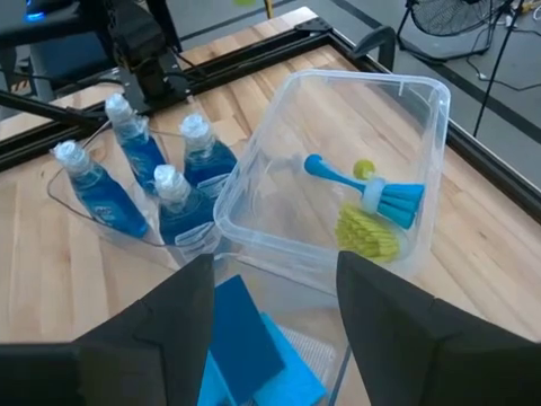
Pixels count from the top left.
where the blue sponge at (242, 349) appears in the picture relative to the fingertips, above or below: below
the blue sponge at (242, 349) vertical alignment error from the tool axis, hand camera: 195 mm down
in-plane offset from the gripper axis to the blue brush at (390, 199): 110 mm right, 45 mm down
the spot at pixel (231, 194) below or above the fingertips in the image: above
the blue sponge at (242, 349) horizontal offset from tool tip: 11 mm left
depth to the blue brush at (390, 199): 299 mm
